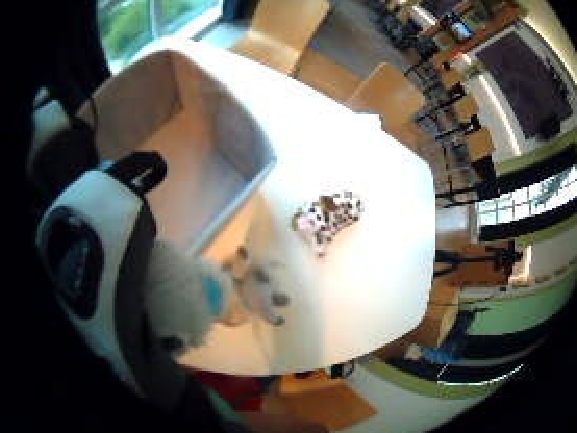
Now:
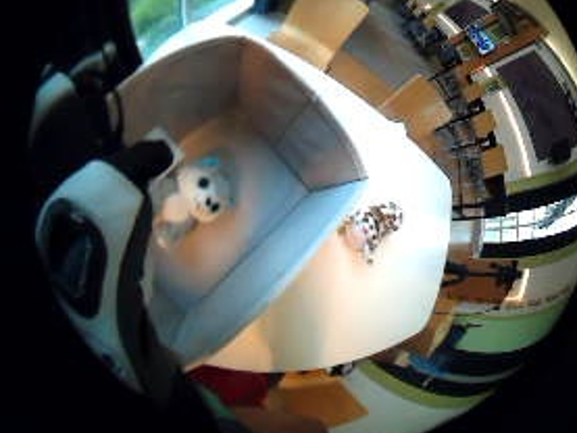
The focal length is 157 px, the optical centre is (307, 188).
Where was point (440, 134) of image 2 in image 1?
[422, 124]
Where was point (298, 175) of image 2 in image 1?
[239, 169]
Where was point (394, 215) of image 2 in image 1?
[350, 203]
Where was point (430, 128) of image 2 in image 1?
[405, 116]
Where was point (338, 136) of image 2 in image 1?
[244, 119]
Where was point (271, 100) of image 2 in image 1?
[200, 101]
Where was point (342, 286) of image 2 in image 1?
[305, 283]
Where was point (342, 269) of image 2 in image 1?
[302, 265]
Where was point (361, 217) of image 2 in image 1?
[308, 208]
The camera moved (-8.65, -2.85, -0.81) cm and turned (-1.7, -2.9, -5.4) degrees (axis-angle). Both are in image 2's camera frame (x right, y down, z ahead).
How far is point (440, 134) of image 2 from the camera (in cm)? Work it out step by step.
In image 1: (422, 124)
Lens distortion: too large to triangulate
Estimated depth ~ 220.8 cm
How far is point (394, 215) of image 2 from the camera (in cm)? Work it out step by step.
In image 1: (350, 203)
Lens distortion: too large to triangulate
Estimated depth ~ 30.3 cm
